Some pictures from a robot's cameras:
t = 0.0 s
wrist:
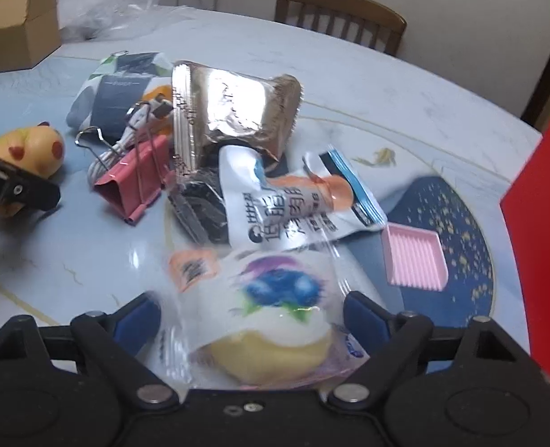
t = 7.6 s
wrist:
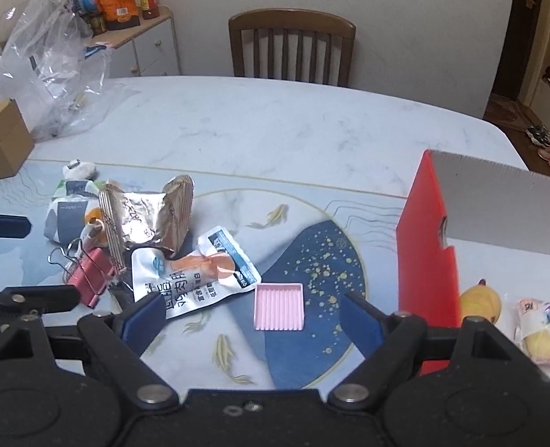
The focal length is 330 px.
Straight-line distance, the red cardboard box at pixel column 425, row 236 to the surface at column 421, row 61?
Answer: 1102 mm.
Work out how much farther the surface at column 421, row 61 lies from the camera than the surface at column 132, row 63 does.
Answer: 139 mm.
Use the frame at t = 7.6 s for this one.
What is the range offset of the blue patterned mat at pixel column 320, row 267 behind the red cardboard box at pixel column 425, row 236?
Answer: 73 mm.
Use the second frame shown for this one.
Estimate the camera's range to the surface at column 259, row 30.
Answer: 1063 mm.
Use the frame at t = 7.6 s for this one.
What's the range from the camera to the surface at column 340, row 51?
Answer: 1073 mm.
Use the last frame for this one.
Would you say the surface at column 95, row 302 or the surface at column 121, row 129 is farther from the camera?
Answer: The surface at column 121, row 129.
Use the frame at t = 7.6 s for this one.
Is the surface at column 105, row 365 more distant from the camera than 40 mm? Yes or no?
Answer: Yes.
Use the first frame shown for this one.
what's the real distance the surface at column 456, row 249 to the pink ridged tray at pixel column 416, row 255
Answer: 44 mm.
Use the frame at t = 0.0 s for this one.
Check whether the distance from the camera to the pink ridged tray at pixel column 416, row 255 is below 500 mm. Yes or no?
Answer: Yes.
